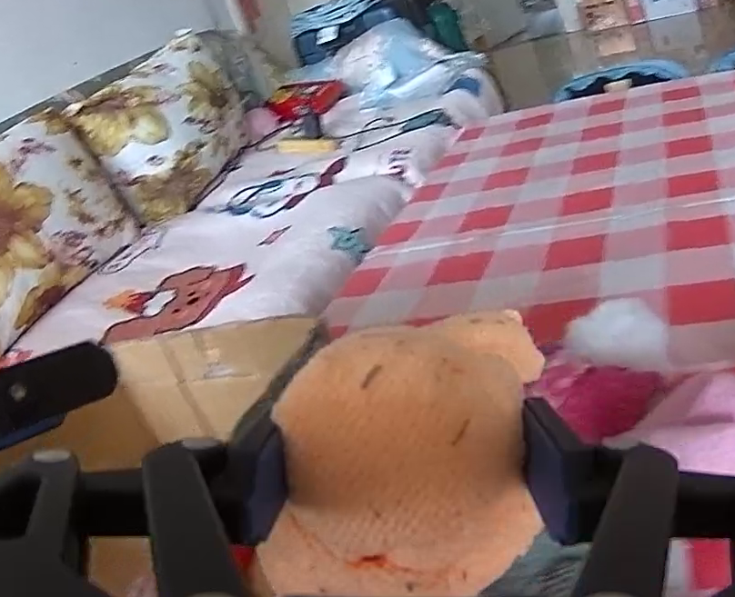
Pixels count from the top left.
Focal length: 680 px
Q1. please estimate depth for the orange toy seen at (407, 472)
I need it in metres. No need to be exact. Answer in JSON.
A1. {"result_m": 0.11}

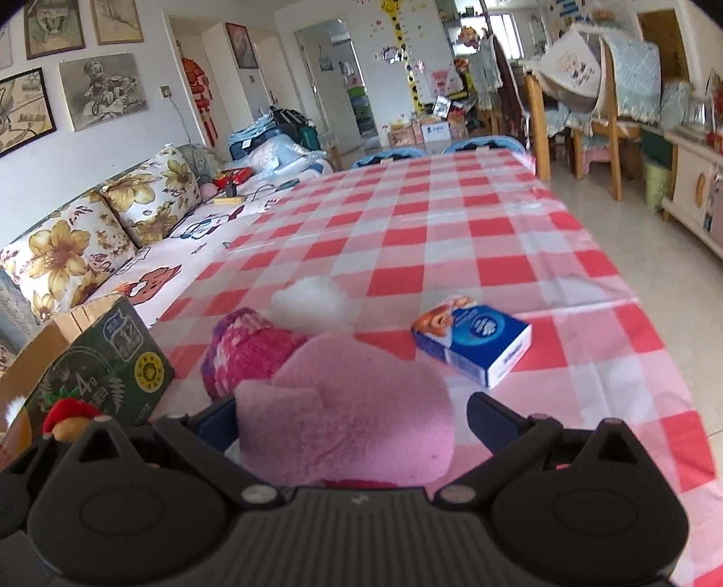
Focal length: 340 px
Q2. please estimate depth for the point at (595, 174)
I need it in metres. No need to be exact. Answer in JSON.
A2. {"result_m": 1.52}

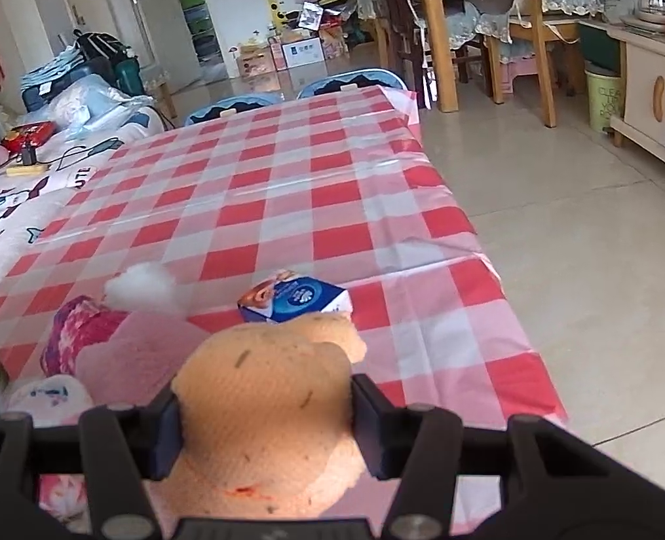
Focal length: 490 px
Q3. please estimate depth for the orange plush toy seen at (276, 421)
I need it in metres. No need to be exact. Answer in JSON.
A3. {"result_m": 0.11}

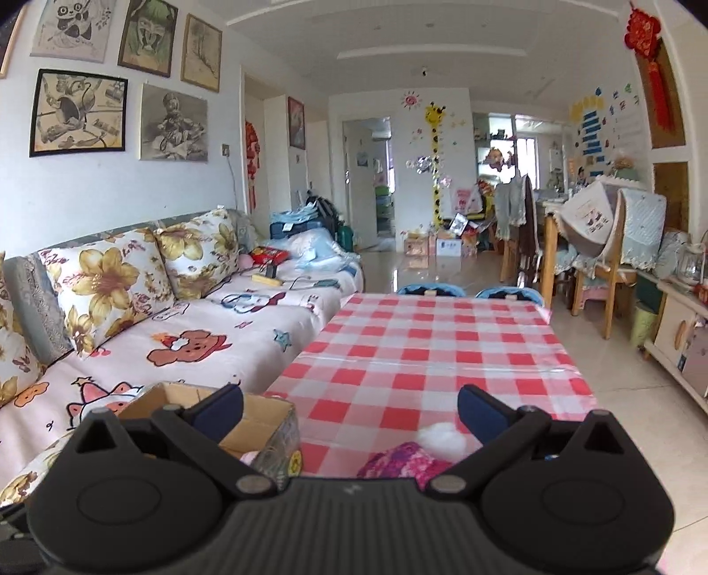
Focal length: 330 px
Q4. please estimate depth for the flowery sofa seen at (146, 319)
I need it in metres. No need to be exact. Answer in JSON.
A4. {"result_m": 0.99}

